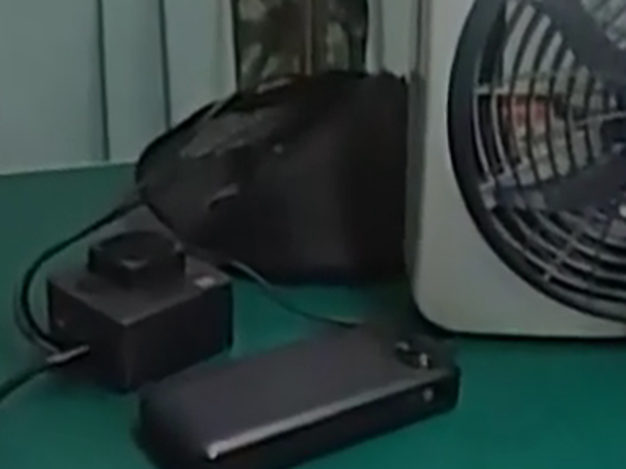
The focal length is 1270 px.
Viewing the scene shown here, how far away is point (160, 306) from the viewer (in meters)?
0.709

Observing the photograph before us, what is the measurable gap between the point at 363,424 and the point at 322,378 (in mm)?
33

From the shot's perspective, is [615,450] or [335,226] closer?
[615,450]

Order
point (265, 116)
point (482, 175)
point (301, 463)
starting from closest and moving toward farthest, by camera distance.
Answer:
point (301, 463)
point (482, 175)
point (265, 116)

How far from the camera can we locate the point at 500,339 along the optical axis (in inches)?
29.87

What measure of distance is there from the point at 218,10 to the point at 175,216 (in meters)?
1.245

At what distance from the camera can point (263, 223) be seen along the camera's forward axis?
86.1 cm

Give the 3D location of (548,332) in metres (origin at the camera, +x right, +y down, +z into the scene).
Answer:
(0.143, 0.060, 0.765)

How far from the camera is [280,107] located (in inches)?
37.13

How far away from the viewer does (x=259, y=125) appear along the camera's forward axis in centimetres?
92.3

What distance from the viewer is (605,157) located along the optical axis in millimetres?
714

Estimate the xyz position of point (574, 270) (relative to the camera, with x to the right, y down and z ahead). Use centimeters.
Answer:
(15.8, 2.2, 75.5)

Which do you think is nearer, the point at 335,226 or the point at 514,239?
the point at 514,239

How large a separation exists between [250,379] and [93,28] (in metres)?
1.160

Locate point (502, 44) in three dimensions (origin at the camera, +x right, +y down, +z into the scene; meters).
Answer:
(0.102, -0.103, 0.678)

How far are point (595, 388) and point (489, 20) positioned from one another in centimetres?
22.1

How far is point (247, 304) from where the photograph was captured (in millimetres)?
793

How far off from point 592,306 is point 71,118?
1.132 meters

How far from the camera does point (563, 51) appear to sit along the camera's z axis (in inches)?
26.93

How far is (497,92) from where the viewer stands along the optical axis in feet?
2.308

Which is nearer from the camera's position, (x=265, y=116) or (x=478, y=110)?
(x=478, y=110)

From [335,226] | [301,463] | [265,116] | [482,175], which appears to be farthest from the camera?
[265,116]

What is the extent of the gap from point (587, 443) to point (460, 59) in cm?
22.2
